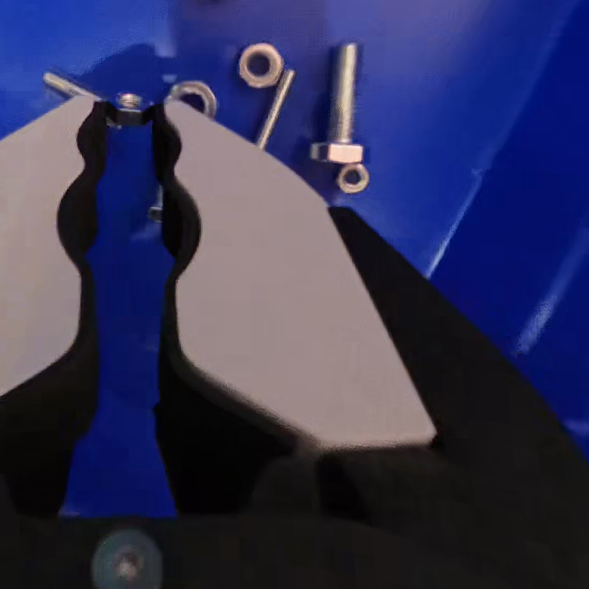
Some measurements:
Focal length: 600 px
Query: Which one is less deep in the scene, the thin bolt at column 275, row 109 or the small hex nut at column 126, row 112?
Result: I'd say the small hex nut.
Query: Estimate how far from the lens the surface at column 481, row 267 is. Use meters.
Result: The depth is 0.205 meters.
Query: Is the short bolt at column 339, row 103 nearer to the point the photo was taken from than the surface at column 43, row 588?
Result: nope
